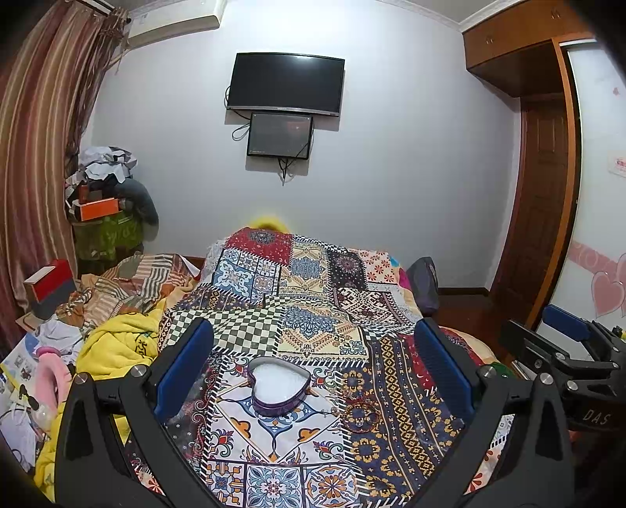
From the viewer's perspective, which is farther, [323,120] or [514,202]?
[514,202]

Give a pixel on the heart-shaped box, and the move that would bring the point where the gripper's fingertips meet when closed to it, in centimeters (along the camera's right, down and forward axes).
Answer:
(280, 387), offset (-5.1, 17.1, 19.0)

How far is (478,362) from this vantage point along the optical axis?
0.356 m

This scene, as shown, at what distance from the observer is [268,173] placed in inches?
59.23

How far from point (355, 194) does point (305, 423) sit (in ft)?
4.884

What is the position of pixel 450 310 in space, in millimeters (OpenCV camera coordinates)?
(1139, 495, 1736)

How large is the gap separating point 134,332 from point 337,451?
49.7cm

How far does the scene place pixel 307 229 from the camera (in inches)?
65.42

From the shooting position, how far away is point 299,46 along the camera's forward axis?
119.6cm

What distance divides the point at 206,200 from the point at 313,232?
78.6cm

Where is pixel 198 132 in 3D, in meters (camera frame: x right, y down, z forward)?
(-0.789, -0.811, 1.356)

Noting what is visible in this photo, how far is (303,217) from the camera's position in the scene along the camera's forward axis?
1.626 meters

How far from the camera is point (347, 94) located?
134.9cm

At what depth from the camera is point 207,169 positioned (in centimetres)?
145.3

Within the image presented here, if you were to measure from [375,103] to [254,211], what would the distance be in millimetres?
1121

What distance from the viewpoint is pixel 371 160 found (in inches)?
59.73

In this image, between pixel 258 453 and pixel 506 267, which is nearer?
pixel 258 453

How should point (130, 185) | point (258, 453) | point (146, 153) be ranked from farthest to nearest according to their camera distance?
point (146, 153)
point (130, 185)
point (258, 453)
